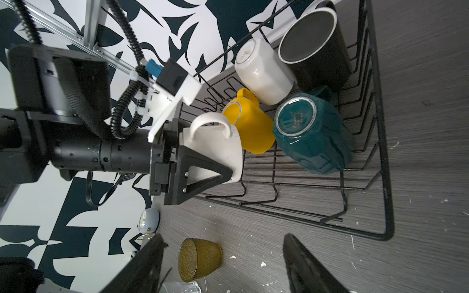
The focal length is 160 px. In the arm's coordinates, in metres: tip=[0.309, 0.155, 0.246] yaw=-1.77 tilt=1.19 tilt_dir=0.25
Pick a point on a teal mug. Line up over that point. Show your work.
Teal mug: pixel (313, 137)
Going straight down, the gripper lands at: (341, 244)
Offset right in the image ≈ 0.038 m, ignoring height (the point only appears left of the landing spot because of the viewpoint)
Offset up in the image ≈ 0.094 m
Image right, in the arm's axes = (cos(yaw), sin(yaw)) = (cos(-1.77), sin(-1.77)) = (-0.198, -0.980)
Image up, in the arm's axes = (-sin(yaw), cos(yaw)) = (0.980, -0.198)
Move = offset right × image right + offset up × image up = 0.038 × (-0.198, -0.980) + 0.094 × (0.980, -0.198) = (0.085, -0.056) m
Goal = tip + move = (0.309, 0.155) + (0.085, -0.056) = (0.394, 0.099) m
Length of the move = √(0.085² + (-0.056)²) = 0.102 m
Lined up before the move (within 0.02 m)? 0.102 ≥ 0.02, so no
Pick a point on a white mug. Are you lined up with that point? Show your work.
White mug: pixel (215, 141)
Going straight down, the gripper lands at: (341, 244)
Offset right in the image ≈ -0.062 m
Offset up in the image ≈ 0.113 m
Image right, in the arm's axes = (cos(yaw), sin(yaw)) = (cos(-1.77), sin(-1.77)) = (-0.198, -0.980)
Image up, in the arm's axes = (-sin(yaw), cos(yaw)) = (0.980, -0.198)
Move = offset right × image right + offset up × image up = -0.062 × (-0.198, -0.980) + 0.113 × (0.980, -0.198) = (0.123, 0.038) m
Goal = tip + move = (0.309, 0.155) + (0.123, 0.038) = (0.432, 0.193) m
Length of the move = √(0.123² + 0.038²) = 0.129 m
Lined up (within 0.02 m)? 0.129 ≥ 0.02, so no
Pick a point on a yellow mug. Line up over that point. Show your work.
Yellow mug: pixel (243, 112)
Going straight down, the gripper lands at: (341, 244)
Offset right in the image ≈ -0.055 m
Offset up in the image ≈ 0.189 m
Image right, in the arm's axes = (cos(yaw), sin(yaw)) = (cos(-1.77), sin(-1.77)) = (-0.198, -0.980)
Image up, in the arm's axes = (-sin(yaw), cos(yaw)) = (0.980, -0.198)
Move = offset right × image right + offset up × image up = -0.055 × (-0.198, -0.980) + 0.189 × (0.980, -0.198) = (0.196, 0.016) m
Goal = tip + move = (0.309, 0.155) + (0.196, 0.016) = (0.505, 0.171) m
Length of the move = √(0.196² + 0.016²) = 0.197 m
Lined up before the move (within 0.02 m)? 0.197 ≥ 0.02, so no
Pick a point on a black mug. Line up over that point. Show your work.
Black mug: pixel (313, 53)
Going straight down, the gripper lands at: (341, 244)
Offset right in the image ≈ 0.068 m, ignoring height (the point only appears left of the landing spot because of the viewpoint)
Offset up in the image ≈ 0.205 m
Image right, in the arm's axes = (cos(yaw), sin(yaw)) = (cos(-1.77), sin(-1.77)) = (-0.198, -0.980)
Image up, in the arm's axes = (-sin(yaw), cos(yaw)) = (0.980, -0.198)
Move = offset right × image right + offset up × image up = 0.068 × (-0.198, -0.980) + 0.205 × (0.980, -0.198) = (0.187, -0.107) m
Goal = tip + move = (0.309, 0.155) + (0.187, -0.107) = (0.496, 0.048) m
Length of the move = √(0.187² + (-0.107)²) = 0.215 m
Lined up before the move (within 0.02 m)? 0.215 ≥ 0.02, so no
